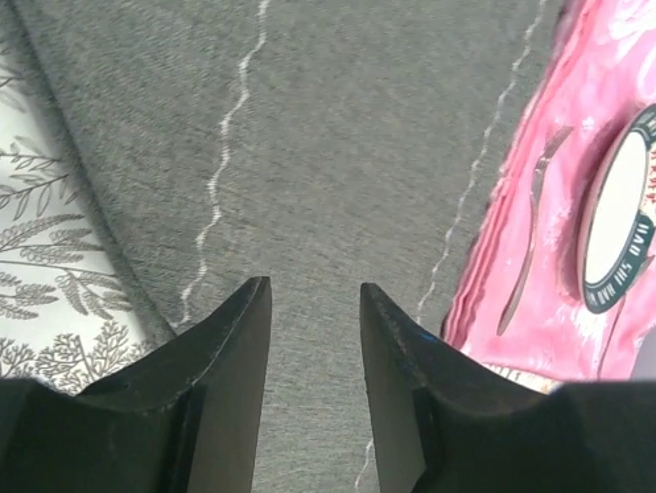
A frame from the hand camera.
Depth reading at the surface at column 448, row 27? No need to be exact.

26 cm

How far is the surface at column 81, row 163 from where the picture was taken? No need to be exact.

16 cm

Is the surface at column 112, row 235 more than 37 cm from where the picture was taken?

no

